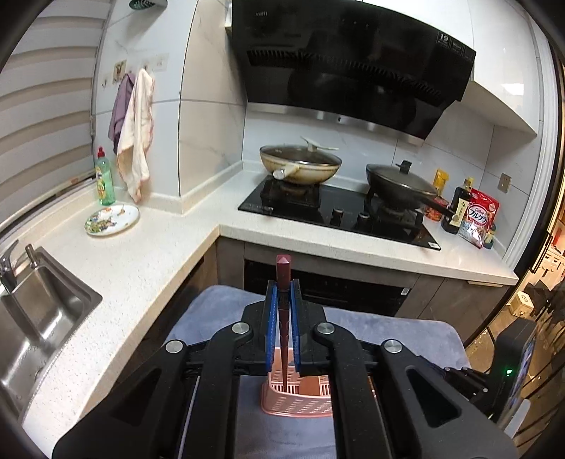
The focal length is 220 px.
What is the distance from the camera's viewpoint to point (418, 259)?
0.594 metres

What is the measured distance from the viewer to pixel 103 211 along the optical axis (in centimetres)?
55.7

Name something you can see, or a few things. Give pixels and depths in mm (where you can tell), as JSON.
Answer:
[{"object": "steel sink", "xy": [32, 318]}, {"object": "plate", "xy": [111, 219], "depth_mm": 536}, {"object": "pink utensil basket", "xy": [297, 401], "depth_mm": 199}, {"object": "dark red chopstick", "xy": [283, 318]}]

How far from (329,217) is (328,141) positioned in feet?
1.590

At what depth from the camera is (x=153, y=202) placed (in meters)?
0.633

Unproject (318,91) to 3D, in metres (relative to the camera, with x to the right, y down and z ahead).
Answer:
(0.150, -0.592, 0.791)

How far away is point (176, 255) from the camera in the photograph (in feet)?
1.554

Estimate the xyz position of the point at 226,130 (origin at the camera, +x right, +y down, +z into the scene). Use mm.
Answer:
(-242, -423, 844)

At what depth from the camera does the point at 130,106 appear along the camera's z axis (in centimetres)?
45.4

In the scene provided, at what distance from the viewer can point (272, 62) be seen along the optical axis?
2.234ft

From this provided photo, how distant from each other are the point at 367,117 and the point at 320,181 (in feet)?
1.382

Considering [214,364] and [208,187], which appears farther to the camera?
[208,187]

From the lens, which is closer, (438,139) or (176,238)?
(176,238)

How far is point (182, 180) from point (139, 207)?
0.682 ft

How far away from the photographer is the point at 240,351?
0.228 ft

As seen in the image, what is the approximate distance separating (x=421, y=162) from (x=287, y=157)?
0.771 meters

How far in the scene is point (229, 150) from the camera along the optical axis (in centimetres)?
93.9

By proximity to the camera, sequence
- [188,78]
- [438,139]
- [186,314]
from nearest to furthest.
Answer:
[186,314], [188,78], [438,139]
